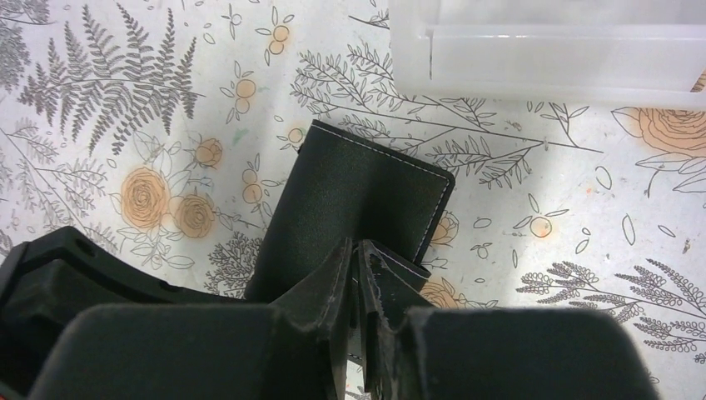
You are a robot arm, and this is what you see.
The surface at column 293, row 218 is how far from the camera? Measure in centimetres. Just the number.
17.5
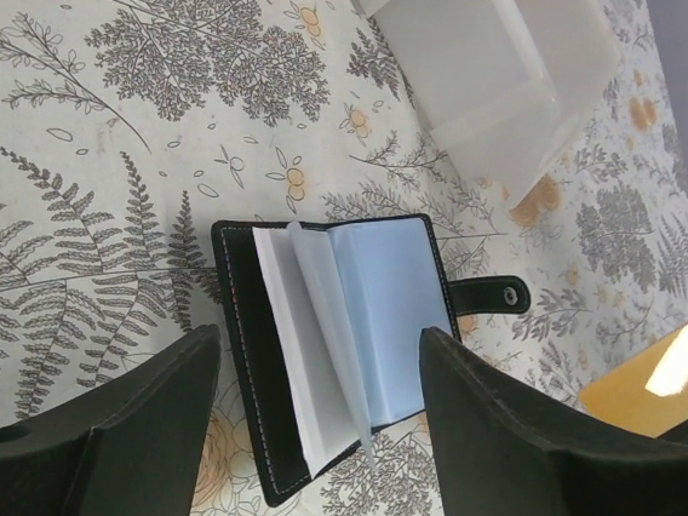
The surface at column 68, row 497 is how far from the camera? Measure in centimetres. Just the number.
6.2
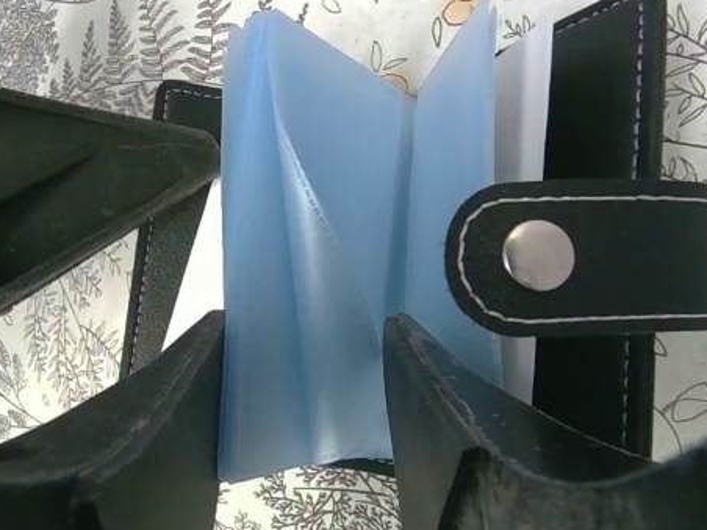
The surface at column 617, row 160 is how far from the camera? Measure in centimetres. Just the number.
14.7
